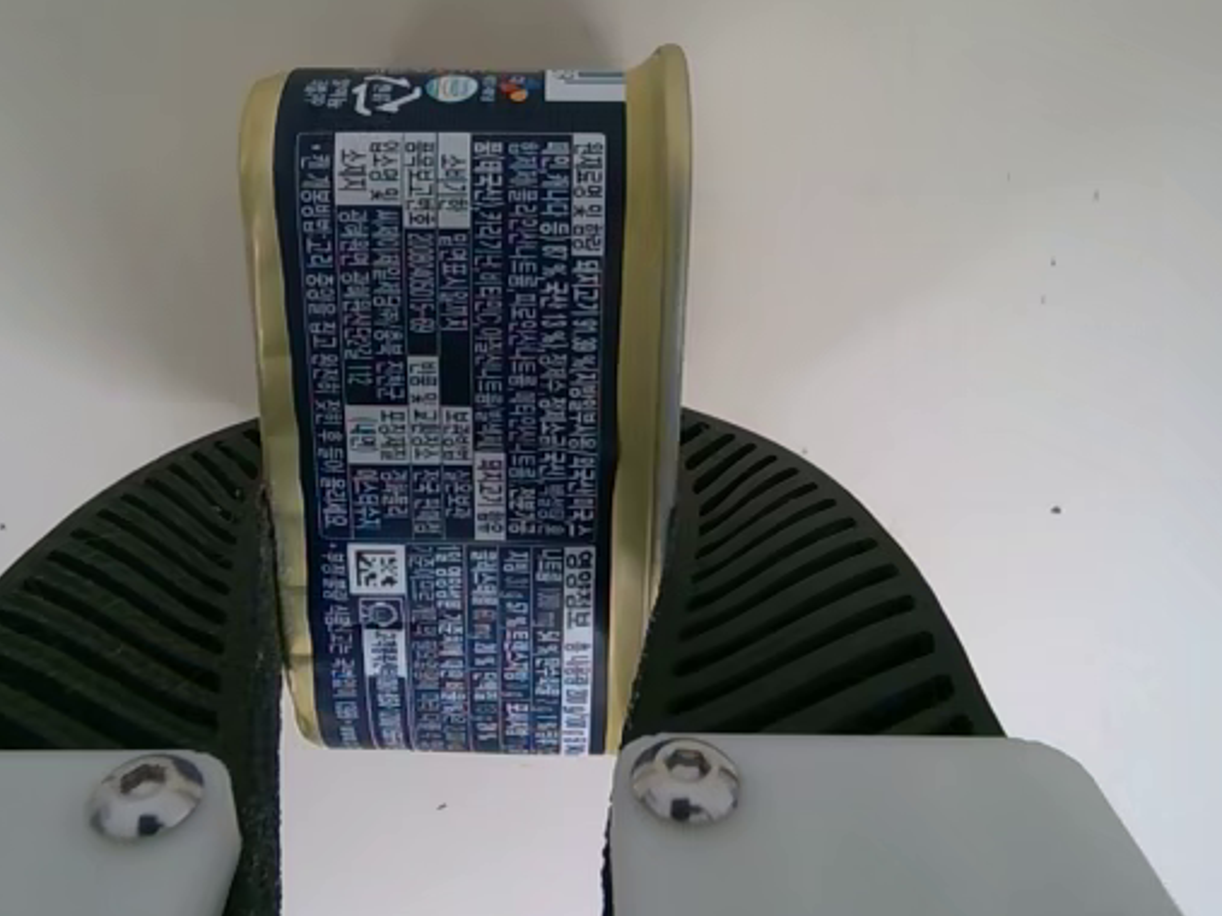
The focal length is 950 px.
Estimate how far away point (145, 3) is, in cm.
15.1
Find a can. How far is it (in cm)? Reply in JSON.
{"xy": [461, 370], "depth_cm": 10.4}
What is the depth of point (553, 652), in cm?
11.2
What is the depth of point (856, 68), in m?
0.163
